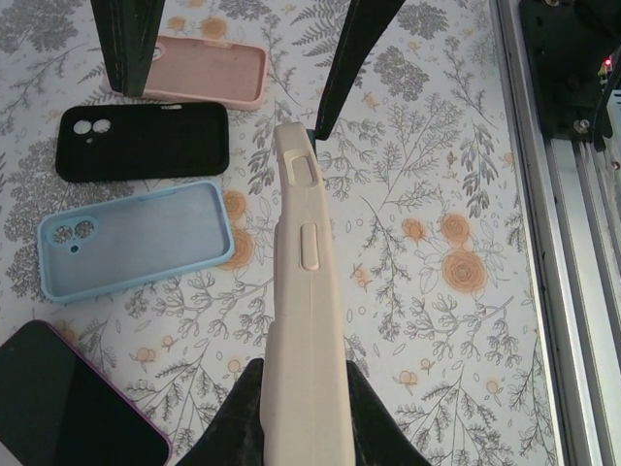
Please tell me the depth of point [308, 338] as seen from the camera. Point [308, 338] sits about 7.3cm away.
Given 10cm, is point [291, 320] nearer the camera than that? yes
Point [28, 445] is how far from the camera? The camera is 27.6cm from point [28, 445].
